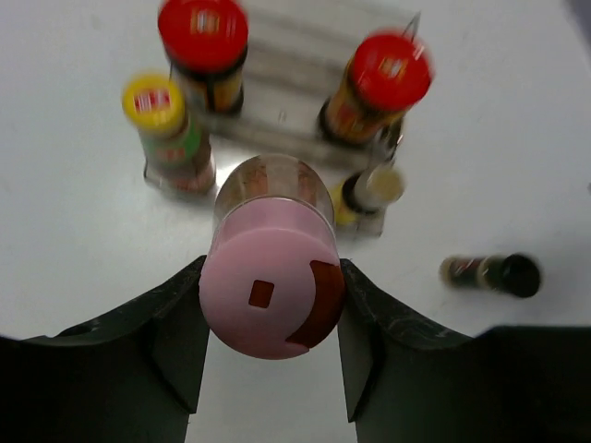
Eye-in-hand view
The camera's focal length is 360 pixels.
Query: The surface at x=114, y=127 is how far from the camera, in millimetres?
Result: 375 millimetres.
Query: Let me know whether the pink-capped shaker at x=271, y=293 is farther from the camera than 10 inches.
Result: No.
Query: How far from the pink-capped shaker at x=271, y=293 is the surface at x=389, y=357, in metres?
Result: 0.05 metres.
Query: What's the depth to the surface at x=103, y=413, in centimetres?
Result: 6 centimetres.
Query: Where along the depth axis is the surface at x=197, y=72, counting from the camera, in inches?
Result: 11 inches.
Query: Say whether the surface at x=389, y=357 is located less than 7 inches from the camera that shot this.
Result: Yes.
